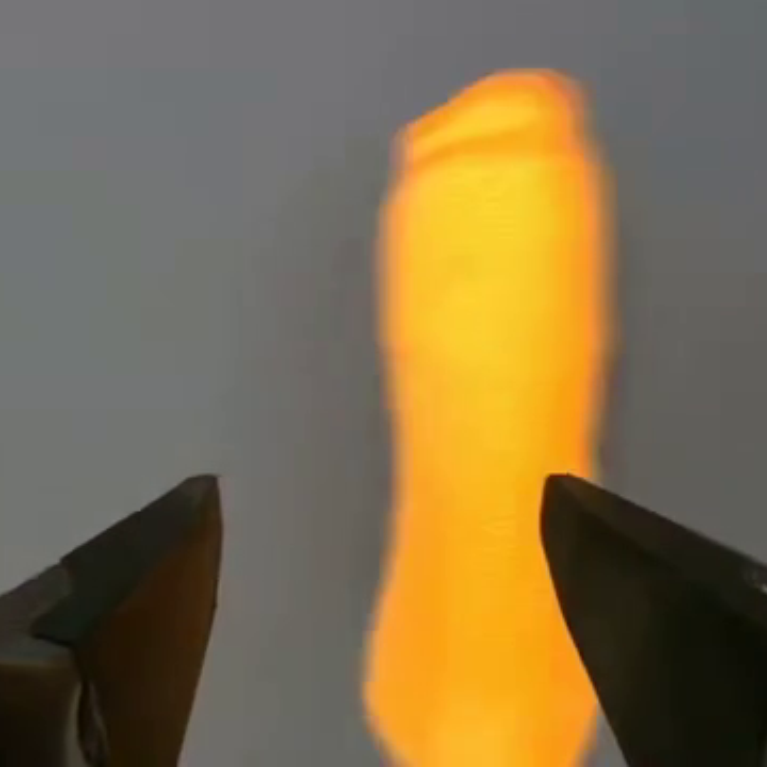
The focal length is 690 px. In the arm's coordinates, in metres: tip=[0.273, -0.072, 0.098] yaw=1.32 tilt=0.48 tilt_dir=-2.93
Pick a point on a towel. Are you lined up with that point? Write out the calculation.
Towel: at (495, 405)
Going straight down, the gripper lands at: (418, 485)
Gap right in the picture ~ 0.019 m
Gap up in the picture ~ 0.019 m
Picture right, in the arm's axes = (cos(yaw), sin(yaw)) = (cos(1.32), sin(1.32)) = (0.248, 0.969)
Picture up, in the arm's axes = (-sin(yaw), cos(yaw)) = (-0.969, 0.248)
Move = gap right * picture right + gap up * picture up = 0.019 * (0.248, 0.969) + 0.019 * (-0.969, 0.248) = (-0.014, 0.023) m
New position = tip + move = (0.273, -0.072) + (-0.014, 0.023) = (0.259, -0.049) m
Distance to move = sqrt((-0.014)**2 + 0.023**2) = 0.027 m
Lined up (within 0.02 m)? 0.027 >= 0.02, so no
